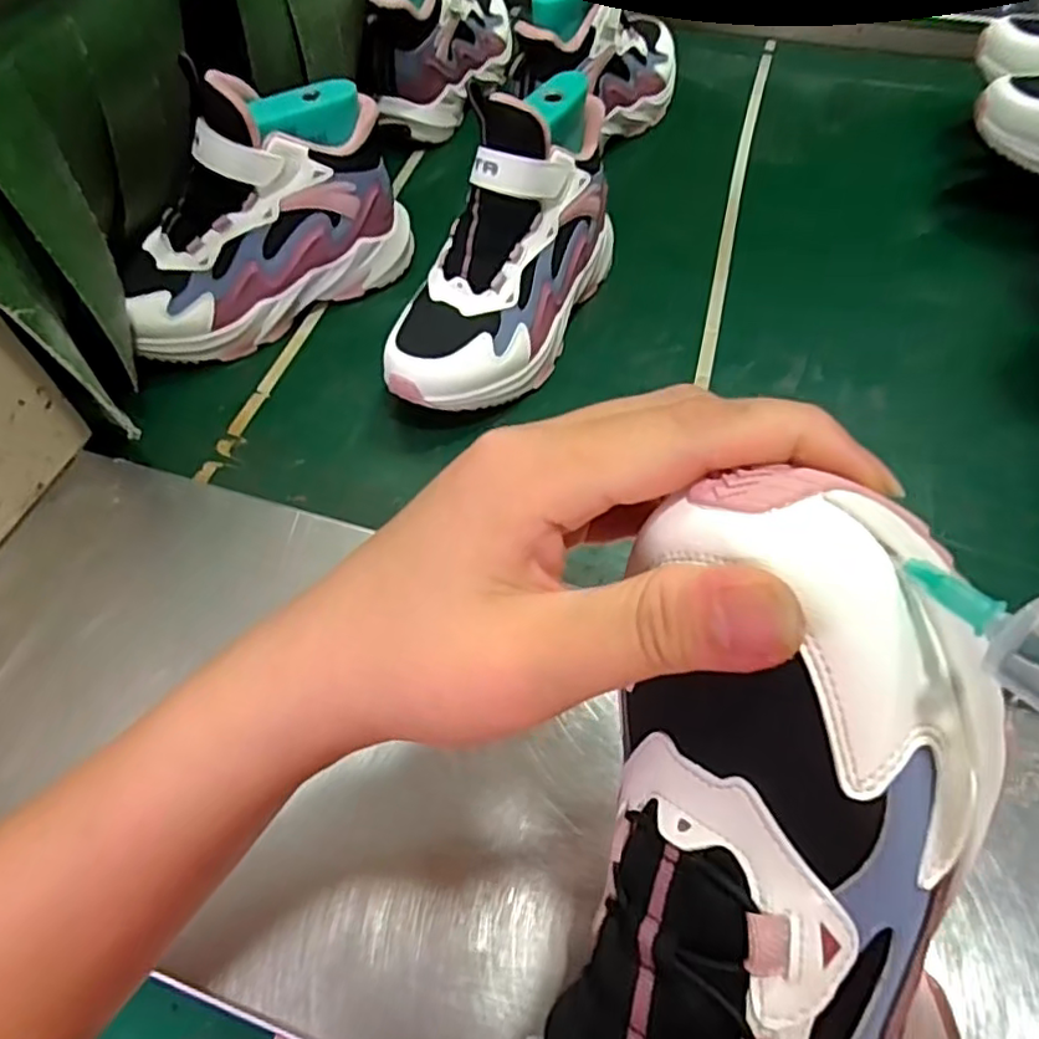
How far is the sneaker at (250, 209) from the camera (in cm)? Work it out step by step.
Edge pixels: (183, 55), (183, 363)
Real size across the view ≈ 22.6 cm
Apparent size = 363 - 55 = 308 px
Focal length ≈ 730 px
Distance = focal length * real size / apparent size = 730 * 22.6 / 308 = 53.6 cm
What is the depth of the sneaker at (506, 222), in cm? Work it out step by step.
Edge pixels: (583, 72), (448, 412)
Real size across the view ≈ 25.8 cm
Apparent size = sqrt((583 - 448)^2 + (412 - 72)^2) = 366 px
Distance = focal length * real size / apparent size = 730 * 25.8 / 366 = 51.5 cm
